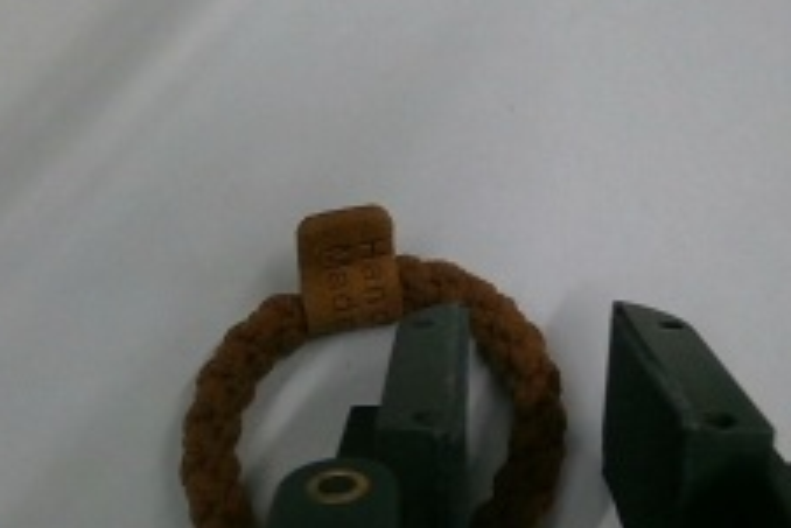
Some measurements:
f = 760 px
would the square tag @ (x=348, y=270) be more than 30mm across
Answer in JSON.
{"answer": false}
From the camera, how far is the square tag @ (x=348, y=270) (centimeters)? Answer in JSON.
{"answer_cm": 11.4}
